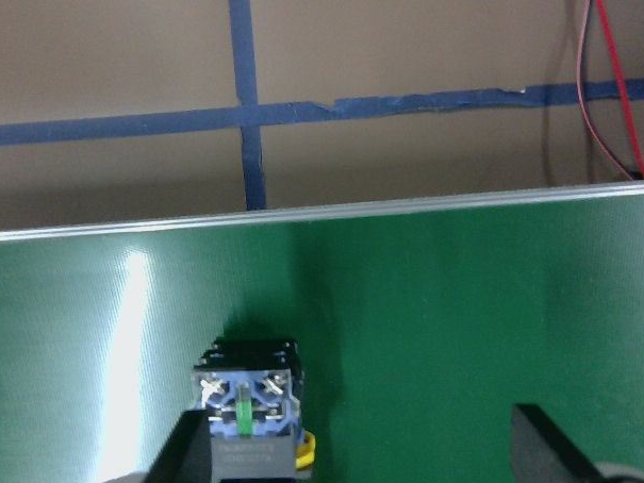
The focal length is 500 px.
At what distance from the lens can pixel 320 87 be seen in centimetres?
23.5

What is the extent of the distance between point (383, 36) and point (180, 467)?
0.197m

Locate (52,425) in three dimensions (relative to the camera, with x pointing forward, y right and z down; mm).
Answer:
(197, -108, 74)

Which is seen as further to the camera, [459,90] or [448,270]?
[459,90]

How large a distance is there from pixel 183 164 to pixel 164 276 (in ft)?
0.258

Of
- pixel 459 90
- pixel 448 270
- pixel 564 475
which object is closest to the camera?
pixel 564 475

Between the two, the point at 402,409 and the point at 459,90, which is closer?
the point at 402,409

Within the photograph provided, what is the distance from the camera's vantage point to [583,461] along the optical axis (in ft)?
0.368

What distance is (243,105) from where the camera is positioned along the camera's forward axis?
23.8cm

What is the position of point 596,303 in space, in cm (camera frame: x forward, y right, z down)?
(18.3, 10.1, 2.3)

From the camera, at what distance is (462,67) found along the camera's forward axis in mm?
232

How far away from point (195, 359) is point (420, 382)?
8.7cm

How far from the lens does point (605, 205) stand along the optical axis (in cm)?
17.5

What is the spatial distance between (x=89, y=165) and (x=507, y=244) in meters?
0.198

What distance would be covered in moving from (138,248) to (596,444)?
190mm

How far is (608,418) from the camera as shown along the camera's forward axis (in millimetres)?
190

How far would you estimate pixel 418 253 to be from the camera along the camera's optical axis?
180 millimetres

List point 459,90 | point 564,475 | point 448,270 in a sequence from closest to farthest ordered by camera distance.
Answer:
point 564,475
point 448,270
point 459,90

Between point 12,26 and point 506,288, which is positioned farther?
point 12,26

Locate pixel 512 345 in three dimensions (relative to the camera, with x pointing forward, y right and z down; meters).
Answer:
(0.186, 0.071, 0.039)

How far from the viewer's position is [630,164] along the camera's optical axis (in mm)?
238

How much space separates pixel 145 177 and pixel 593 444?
0.229 metres

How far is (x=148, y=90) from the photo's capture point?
0.781 ft
